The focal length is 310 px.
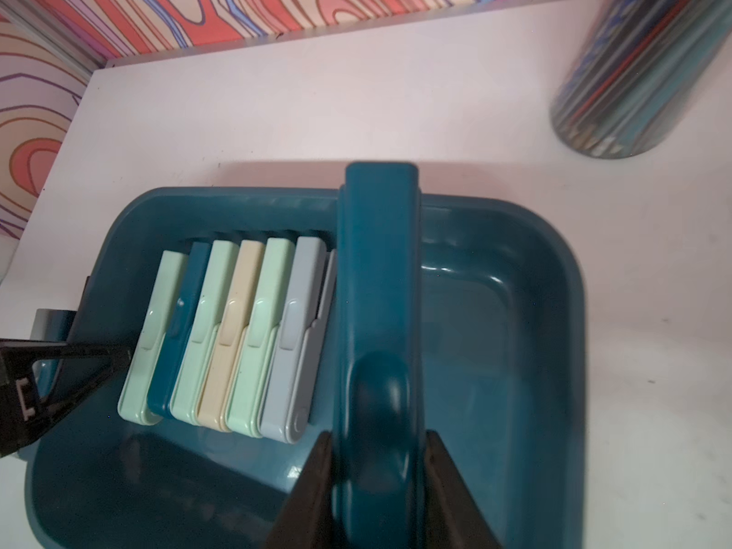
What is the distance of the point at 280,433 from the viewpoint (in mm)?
218

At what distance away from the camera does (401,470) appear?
76 millimetres

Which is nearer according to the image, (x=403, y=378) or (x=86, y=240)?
(x=403, y=378)

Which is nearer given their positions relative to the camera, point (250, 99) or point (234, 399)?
point (234, 399)

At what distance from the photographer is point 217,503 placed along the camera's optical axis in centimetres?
24.4

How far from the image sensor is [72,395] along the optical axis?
0.791ft

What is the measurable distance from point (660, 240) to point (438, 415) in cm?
19.0

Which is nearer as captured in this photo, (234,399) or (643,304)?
(643,304)

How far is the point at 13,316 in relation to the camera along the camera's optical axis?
16.16 inches

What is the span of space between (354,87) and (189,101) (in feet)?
0.776

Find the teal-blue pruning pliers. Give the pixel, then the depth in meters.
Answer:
(378, 285), 0.082 meters

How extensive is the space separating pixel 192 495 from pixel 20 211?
52.8 cm

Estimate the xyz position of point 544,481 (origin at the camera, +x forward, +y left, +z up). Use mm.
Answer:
(162, -96, -104)

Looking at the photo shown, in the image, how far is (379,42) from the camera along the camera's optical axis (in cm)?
33.4

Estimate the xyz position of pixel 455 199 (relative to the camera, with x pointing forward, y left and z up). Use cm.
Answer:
(18.0, -5.3, 4.1)

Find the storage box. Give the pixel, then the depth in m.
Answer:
(545, 265), 0.173 m

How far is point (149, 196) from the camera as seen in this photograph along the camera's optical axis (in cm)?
26.0

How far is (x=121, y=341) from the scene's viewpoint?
0.276 meters

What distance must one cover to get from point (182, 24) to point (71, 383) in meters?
0.452
